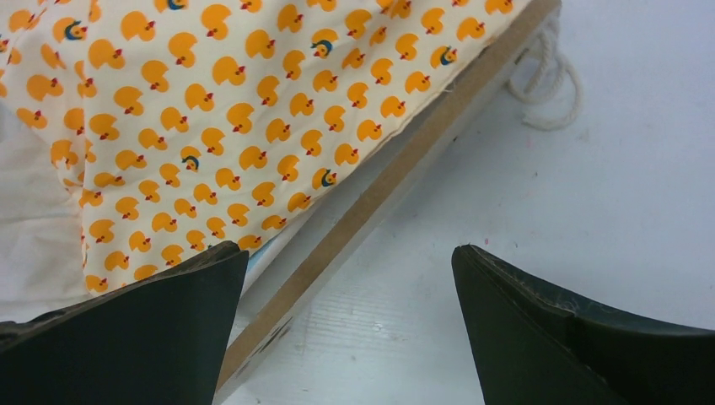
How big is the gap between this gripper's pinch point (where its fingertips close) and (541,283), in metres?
0.07

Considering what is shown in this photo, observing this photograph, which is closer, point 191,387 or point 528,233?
point 191,387

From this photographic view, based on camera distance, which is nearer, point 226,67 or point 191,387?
point 191,387

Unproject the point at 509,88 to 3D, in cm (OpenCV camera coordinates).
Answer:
(14.5, -10.7, 34.1)

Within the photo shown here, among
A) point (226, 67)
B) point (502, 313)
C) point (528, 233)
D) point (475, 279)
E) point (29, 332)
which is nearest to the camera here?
point (29, 332)

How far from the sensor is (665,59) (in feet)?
1.06

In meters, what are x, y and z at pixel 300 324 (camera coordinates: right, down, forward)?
(-0.053, 0.120, 0.359)

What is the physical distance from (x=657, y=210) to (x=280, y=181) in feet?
1.07

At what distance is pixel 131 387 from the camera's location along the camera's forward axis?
7.5 cm

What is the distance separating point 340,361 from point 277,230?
175 millimetres

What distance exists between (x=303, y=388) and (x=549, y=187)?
30.1 cm

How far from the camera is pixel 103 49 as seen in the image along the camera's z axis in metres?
0.20

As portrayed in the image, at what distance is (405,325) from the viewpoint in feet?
1.13

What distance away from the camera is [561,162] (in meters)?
0.33

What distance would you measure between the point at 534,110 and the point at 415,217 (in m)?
0.15

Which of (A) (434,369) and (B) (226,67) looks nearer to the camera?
(B) (226,67)

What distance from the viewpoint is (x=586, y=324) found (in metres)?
0.06

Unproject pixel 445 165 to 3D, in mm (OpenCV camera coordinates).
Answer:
(86, -34, 347)

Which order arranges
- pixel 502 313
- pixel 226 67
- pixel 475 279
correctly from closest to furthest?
pixel 502 313, pixel 475 279, pixel 226 67

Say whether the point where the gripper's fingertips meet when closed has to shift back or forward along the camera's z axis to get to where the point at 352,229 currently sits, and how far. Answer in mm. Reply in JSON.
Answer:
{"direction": "forward", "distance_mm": 62}

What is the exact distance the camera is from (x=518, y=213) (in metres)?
0.34

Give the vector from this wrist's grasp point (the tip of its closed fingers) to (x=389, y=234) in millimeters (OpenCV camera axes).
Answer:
(37, 12, 201)

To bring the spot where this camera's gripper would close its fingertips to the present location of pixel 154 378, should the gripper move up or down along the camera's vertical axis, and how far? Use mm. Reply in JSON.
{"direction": "down", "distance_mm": 22}

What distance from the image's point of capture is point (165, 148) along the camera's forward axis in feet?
0.73

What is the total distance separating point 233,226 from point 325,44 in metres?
0.13

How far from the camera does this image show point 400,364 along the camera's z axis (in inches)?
13.50

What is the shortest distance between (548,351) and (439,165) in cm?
28.3
